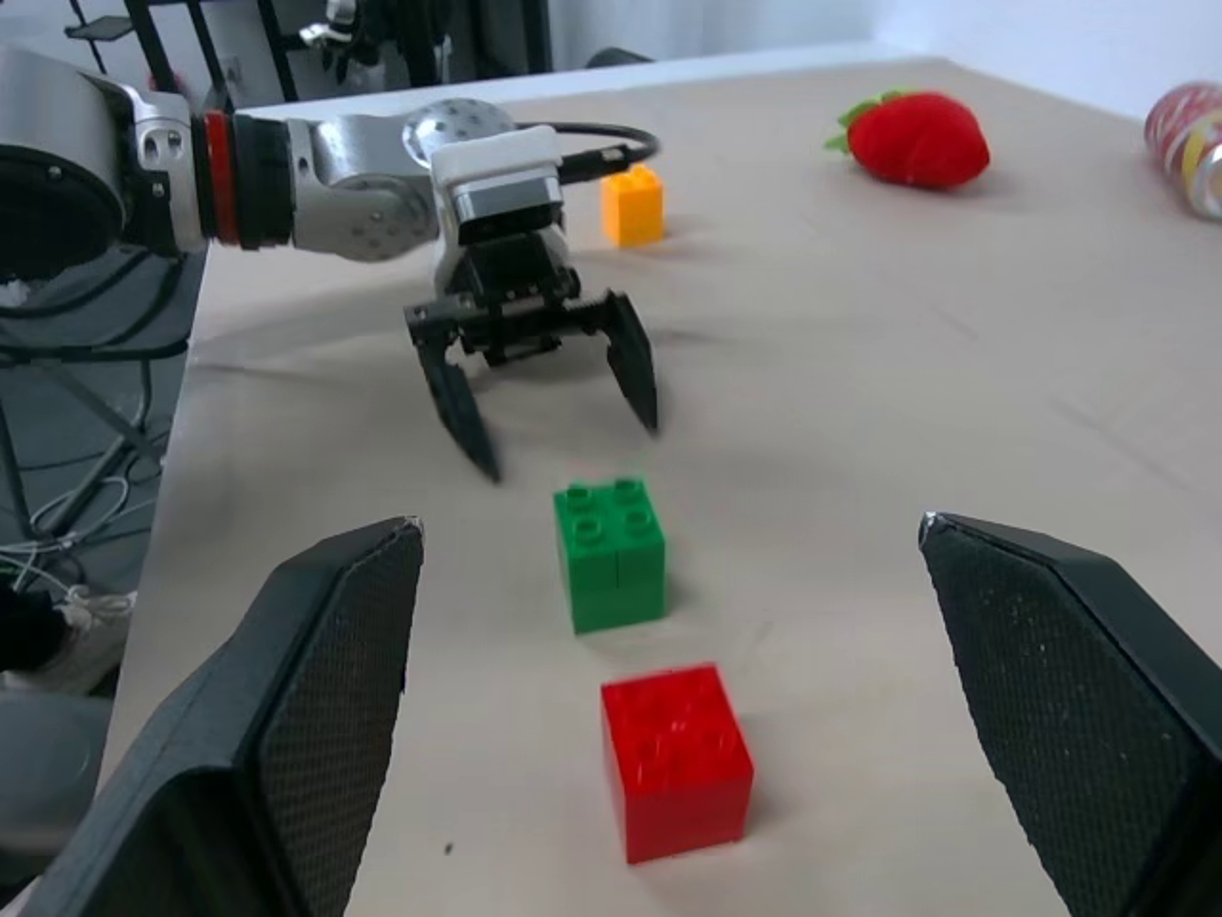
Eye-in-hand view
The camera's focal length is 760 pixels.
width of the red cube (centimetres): 2.9
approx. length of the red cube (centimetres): 4.3
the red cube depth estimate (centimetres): 16.3
